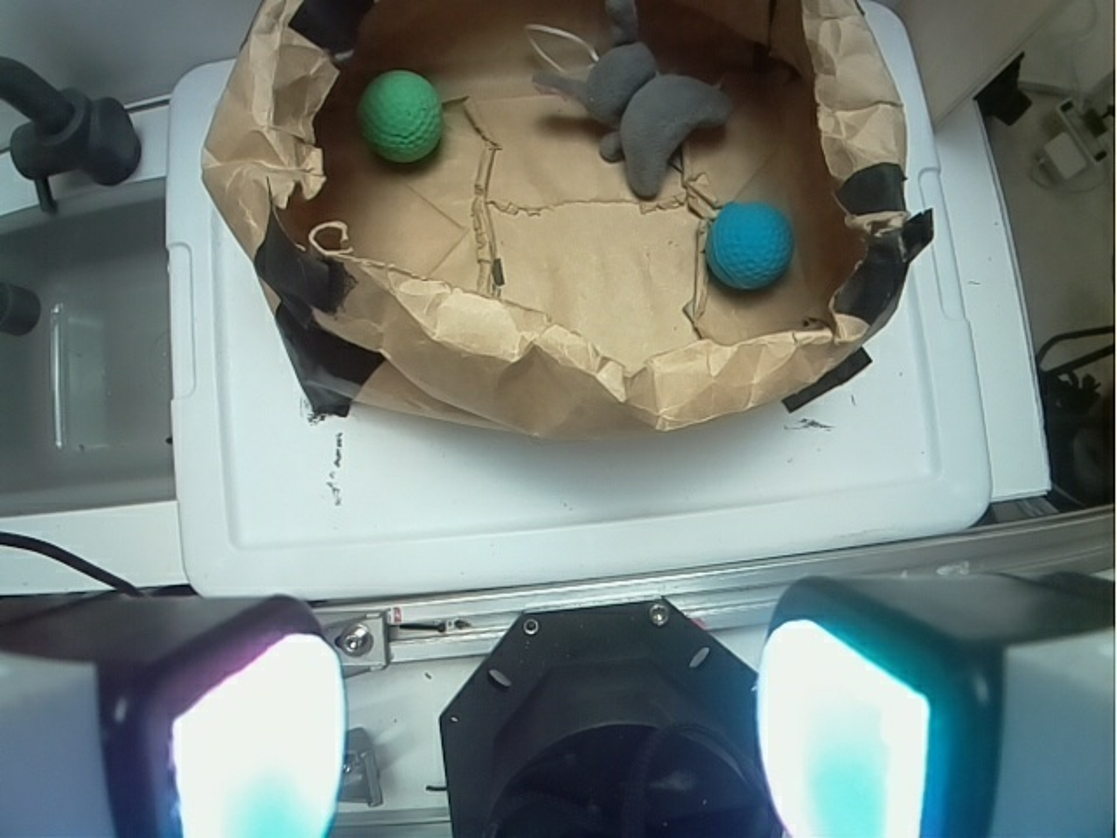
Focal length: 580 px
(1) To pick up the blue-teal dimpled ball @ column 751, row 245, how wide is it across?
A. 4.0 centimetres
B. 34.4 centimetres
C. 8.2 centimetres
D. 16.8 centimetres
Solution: A
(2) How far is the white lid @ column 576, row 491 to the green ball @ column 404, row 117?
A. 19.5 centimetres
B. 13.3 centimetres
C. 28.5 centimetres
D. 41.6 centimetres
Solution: A
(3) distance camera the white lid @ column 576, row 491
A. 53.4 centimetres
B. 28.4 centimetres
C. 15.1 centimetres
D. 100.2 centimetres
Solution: B
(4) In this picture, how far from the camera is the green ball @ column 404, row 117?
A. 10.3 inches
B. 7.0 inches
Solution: A
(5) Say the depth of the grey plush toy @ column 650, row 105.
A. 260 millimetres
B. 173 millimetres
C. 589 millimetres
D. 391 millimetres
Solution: A
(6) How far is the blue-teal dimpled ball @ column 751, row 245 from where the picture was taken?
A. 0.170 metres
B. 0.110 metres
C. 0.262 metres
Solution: C
